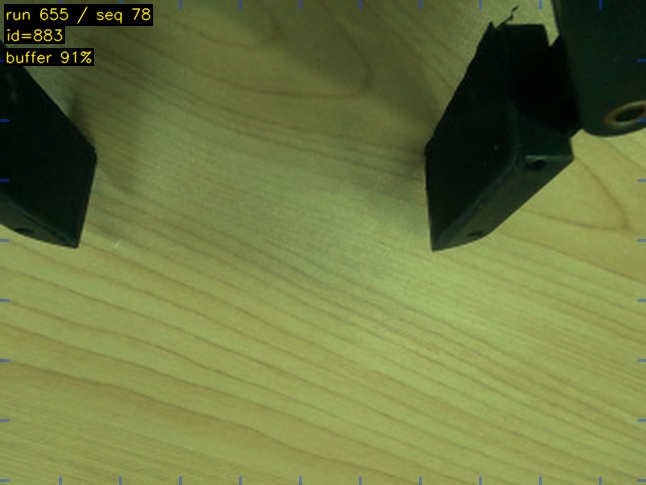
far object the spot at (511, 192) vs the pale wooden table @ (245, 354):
pale wooden table @ (245, 354)
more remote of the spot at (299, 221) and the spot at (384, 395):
spot at (384, 395)
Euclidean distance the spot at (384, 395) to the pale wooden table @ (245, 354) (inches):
1.8
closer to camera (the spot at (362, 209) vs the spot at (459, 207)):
spot at (459, 207)
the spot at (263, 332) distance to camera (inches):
5.0
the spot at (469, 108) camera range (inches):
2.9
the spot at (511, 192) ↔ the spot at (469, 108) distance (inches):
0.6
